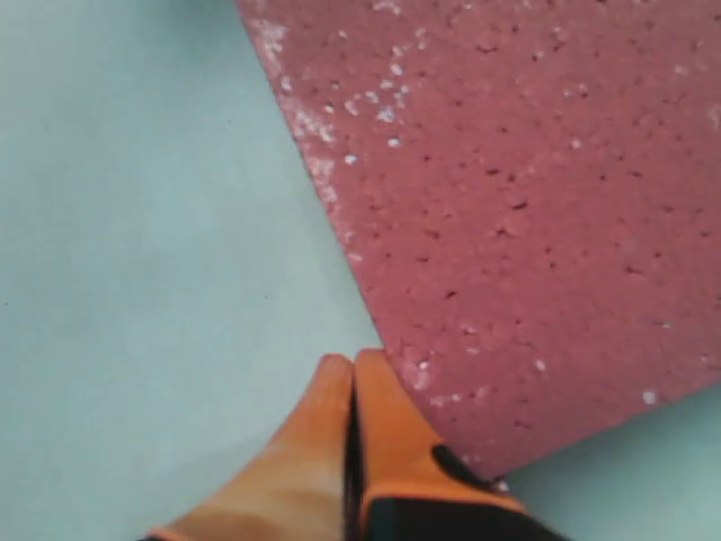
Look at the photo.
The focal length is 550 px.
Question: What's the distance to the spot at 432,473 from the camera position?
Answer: 7.4 cm

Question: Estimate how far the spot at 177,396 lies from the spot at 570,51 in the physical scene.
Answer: 13.9 cm

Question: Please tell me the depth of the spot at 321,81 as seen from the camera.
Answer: 11.9 cm

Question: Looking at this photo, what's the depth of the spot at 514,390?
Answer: 11.3 cm

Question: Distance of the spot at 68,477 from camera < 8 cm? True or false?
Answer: false

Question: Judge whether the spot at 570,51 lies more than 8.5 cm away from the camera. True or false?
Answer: true

